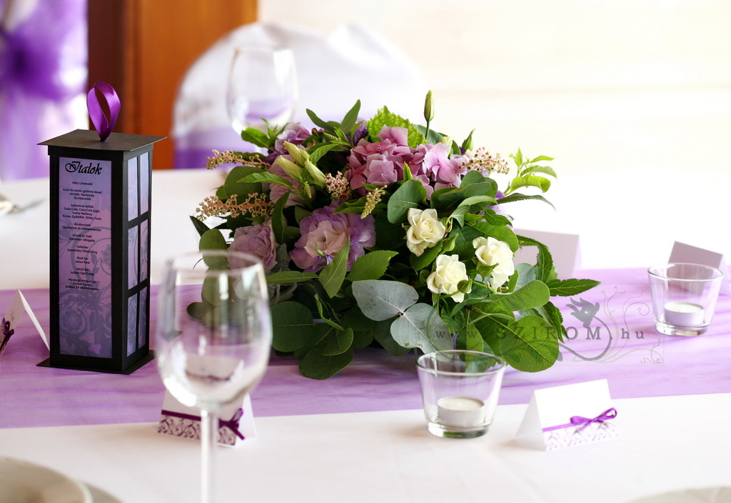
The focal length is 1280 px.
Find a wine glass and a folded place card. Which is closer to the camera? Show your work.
Wine glass: at (261, 87), depth ≈ 168.1 cm
Folded place card: at (571, 415), depth ≈ 94.4 cm
Compare the depths: 94.4 < 168.1
Closer to the camera: folded place card
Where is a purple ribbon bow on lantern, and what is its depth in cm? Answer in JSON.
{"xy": [98, 111], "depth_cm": 103.7}
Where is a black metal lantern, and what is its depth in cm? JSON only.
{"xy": [99, 250], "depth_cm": 103.1}
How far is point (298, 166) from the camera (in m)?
1.08
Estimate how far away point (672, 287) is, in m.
1.18
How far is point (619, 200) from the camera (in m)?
1.73
